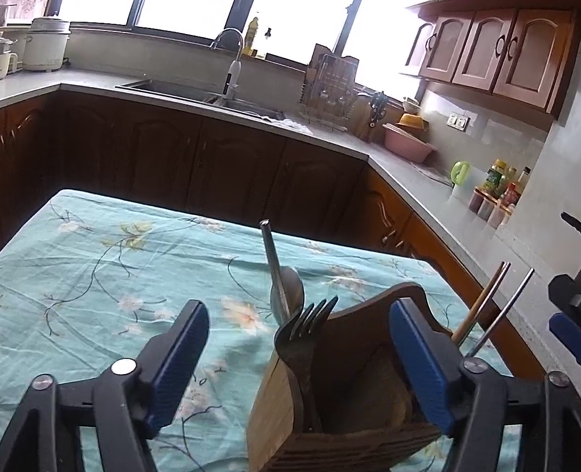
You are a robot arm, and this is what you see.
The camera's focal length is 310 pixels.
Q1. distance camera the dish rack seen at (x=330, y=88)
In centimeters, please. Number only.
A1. 158.6

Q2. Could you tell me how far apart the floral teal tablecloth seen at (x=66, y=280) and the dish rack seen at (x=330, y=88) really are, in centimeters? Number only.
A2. 161.2

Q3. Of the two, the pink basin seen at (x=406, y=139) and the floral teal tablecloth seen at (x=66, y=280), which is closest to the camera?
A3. floral teal tablecloth

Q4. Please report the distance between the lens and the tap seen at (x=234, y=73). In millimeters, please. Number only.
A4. 1428

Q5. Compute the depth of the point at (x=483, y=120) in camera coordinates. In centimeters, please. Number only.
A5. 136.9

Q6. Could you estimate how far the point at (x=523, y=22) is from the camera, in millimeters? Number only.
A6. 810

